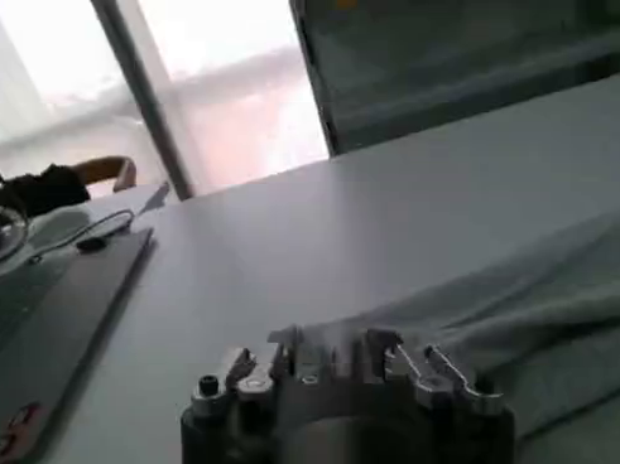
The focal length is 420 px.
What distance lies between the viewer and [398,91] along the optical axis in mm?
1224

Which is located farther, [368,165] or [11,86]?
[11,86]

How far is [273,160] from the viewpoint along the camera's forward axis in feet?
5.83

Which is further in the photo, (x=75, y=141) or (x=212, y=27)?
(x=75, y=141)

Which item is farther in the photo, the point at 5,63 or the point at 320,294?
the point at 5,63

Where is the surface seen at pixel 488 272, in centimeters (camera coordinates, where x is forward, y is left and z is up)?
(26.7, -11.4, -2.6)

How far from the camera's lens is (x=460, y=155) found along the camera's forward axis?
51.1 centimetres

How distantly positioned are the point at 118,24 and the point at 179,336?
162.3 centimetres

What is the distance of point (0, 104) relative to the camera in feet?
5.60

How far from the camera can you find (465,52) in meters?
1.42

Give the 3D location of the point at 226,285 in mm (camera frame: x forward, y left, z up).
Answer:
(392, 79, -51)

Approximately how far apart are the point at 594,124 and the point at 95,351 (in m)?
0.57

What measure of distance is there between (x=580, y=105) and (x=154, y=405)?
1.968 ft

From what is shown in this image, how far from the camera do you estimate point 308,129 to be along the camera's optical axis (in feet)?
5.60

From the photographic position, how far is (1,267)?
643mm

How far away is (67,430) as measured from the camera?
10.93 inches

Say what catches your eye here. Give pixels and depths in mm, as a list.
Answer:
- shirt (560, 317): 225 mm

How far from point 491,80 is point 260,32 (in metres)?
0.88
